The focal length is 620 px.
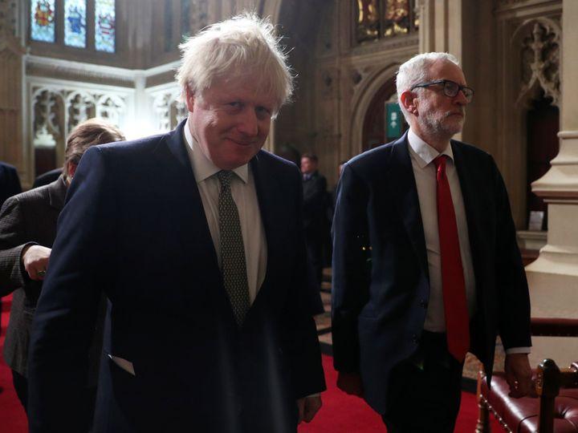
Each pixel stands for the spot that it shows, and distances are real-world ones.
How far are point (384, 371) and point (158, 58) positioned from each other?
11352 mm

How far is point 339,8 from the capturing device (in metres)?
9.63

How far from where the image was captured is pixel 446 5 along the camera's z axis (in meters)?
5.94

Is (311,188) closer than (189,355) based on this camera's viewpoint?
No

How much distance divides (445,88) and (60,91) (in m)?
10.8

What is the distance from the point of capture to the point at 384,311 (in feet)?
6.07

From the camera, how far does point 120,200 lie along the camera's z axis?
124cm

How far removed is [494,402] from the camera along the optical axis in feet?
7.56

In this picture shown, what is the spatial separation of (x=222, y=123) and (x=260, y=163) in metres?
0.25

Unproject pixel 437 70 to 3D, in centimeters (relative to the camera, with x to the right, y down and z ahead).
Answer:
(44, -43, 183)

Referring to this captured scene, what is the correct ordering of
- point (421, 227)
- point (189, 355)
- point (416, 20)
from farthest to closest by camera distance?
point (416, 20) > point (421, 227) > point (189, 355)

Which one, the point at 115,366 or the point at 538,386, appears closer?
the point at 115,366

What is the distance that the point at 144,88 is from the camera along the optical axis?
12.2 metres

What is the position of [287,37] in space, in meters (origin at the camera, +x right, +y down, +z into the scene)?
(-0.02, -2.74, 9.44)

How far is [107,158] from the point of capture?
1.24m

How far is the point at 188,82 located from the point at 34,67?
432 inches

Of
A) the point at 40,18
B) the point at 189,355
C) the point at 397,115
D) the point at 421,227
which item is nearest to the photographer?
the point at 189,355

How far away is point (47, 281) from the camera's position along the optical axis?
123cm

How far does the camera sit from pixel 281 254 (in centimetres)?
138

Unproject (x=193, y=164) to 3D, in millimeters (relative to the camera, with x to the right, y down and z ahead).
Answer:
(-207, -112, 1332)

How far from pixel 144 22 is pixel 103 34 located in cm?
83

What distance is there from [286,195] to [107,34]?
39.0 feet
